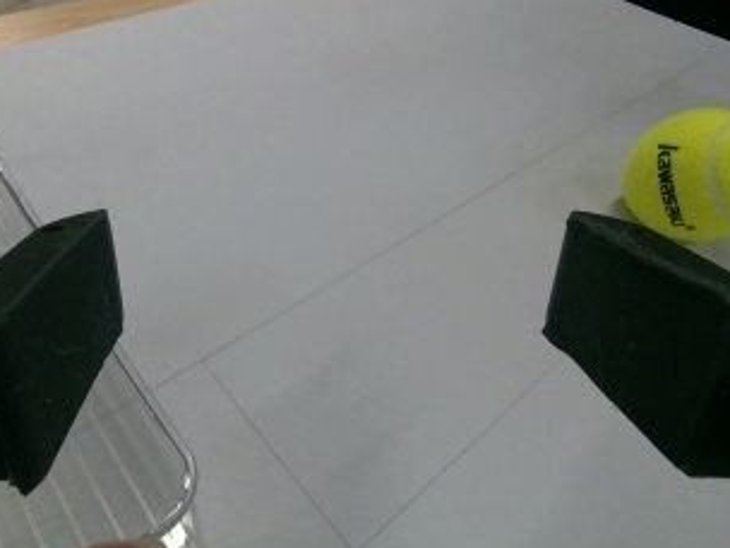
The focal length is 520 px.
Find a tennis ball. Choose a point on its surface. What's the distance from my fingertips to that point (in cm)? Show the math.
Where the fingertips would meet: at (325, 261), depth ~ 10.8 cm
Tennis ball: at (707, 162), depth ~ 24.4 cm
Forward = object depth - fingertip depth = 24.4 - 10.8 = 13.6 cm
Right of the fingertips ~ 18.6 cm
Down from the fingertips ~ -5.3 cm
Straight-line distance = sqrt(forward**2 + right**2 + down**2) = sqrt(13.6**2 + 18.6**2 + (-5.3)**2) = 23.6 cm
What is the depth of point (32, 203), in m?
0.261
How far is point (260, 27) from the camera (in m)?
0.409
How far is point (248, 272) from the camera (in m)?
0.243
